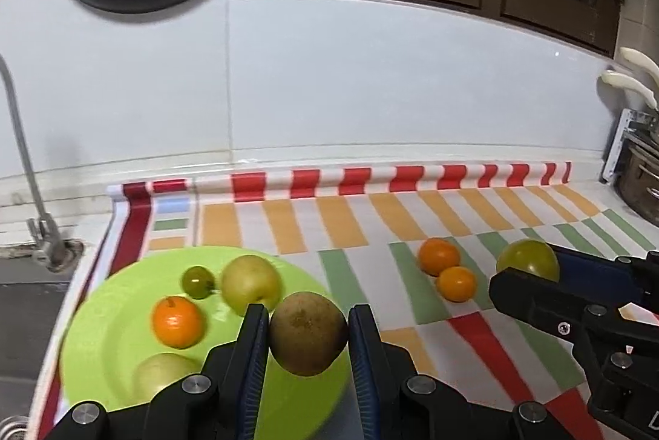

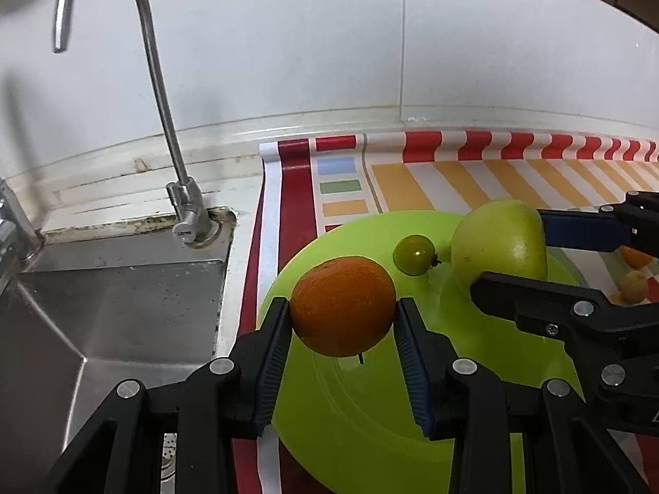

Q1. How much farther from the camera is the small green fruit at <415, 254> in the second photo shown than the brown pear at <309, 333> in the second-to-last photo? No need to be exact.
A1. 10cm.

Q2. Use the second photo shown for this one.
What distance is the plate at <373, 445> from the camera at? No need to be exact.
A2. Roughly 13cm.

